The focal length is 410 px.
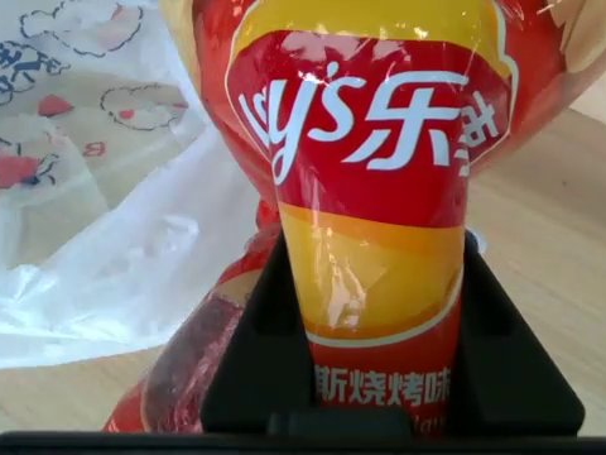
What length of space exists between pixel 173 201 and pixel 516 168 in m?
0.298

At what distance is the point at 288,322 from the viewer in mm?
80

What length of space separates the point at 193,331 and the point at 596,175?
394mm

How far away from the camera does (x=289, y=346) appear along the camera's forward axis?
0.074 m

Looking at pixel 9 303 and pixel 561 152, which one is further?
pixel 561 152

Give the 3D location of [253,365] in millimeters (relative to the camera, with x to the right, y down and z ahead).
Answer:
(-8, 23, 71)

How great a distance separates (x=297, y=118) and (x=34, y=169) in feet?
1.062

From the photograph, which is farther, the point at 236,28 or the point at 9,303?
the point at 9,303

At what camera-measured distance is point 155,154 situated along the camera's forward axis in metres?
0.331

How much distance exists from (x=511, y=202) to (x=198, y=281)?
26.0 centimetres

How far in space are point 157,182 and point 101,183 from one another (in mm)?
138

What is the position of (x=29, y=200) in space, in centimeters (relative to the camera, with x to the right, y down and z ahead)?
(-19.3, -1.9, 30.5)

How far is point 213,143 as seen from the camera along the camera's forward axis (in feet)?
0.715

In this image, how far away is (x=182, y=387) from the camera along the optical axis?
104 mm

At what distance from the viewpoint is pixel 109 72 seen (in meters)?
0.363

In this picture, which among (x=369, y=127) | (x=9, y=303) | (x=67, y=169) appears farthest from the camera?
(x=67, y=169)

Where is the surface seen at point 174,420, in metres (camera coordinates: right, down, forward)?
(-0.031, 0.047, 0.103)

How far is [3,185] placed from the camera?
313mm

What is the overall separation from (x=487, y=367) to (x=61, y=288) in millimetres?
181

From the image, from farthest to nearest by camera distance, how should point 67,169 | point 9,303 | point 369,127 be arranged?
point 67,169
point 9,303
point 369,127

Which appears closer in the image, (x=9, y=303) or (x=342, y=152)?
(x=342, y=152)

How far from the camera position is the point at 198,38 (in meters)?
0.089

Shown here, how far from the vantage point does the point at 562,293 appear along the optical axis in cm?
28.9
